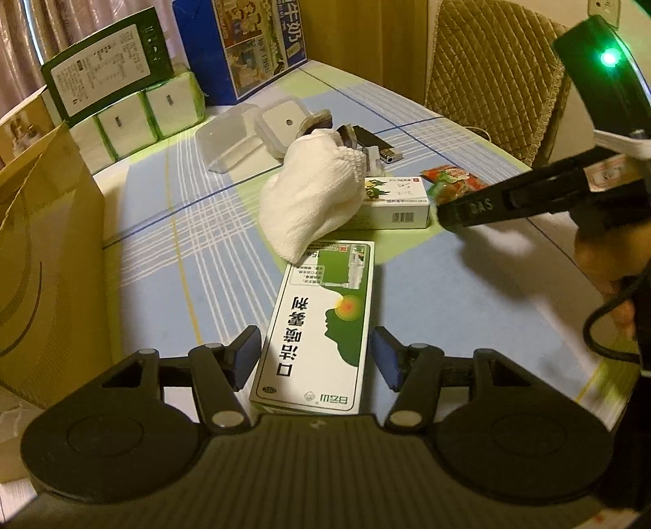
How much is the distance from the white cloth at (311,203) to the green-and-white box at (321,325)? Use a full sentence. The direct distance between the white cloth at (311,203) and the green-and-white box at (321,325) works out to 7.4 cm.
For a two-finger grasp, how wide is the white cloth at (311,203)? Use a full sentence. A grasp on the white cloth at (311,203) requires a jaw opening of about 5.7 cm.
distance camera the green-and-white box at (321,325)
Use a full sentence. In this image, the depth of the green-and-white box at (321,325) is roughly 16.5 cm.
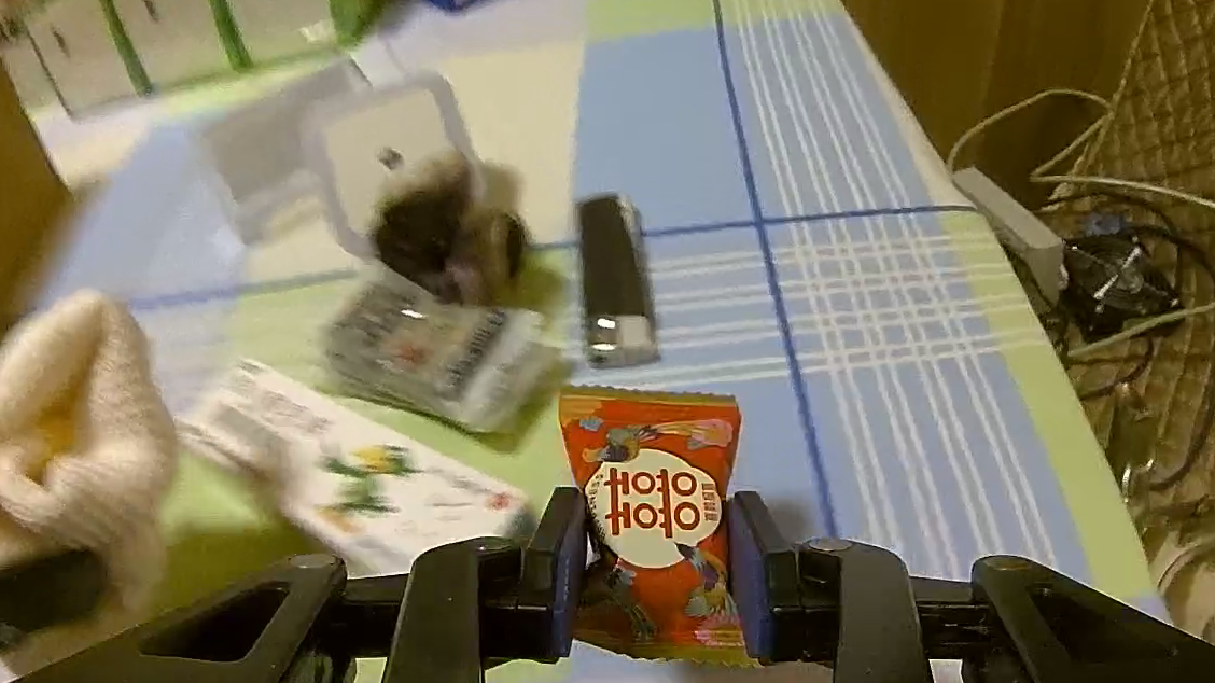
How much is the distance from the red snack packet at (657,509) to the black lighter at (613,281)? Use a full sentence. The direct distance between the red snack packet at (657,509) and the black lighter at (613,281) works out to 16.4 cm.
For a two-finger grasp, how wide is the black lighter at (613,281)? Use a full sentence. A grasp on the black lighter at (613,281) requires a jaw opening of about 2.5 cm.
distance camera the red snack packet at (657,509)
Use a full sentence. In this image, the depth of the red snack packet at (657,509) is roughly 13.6 cm.
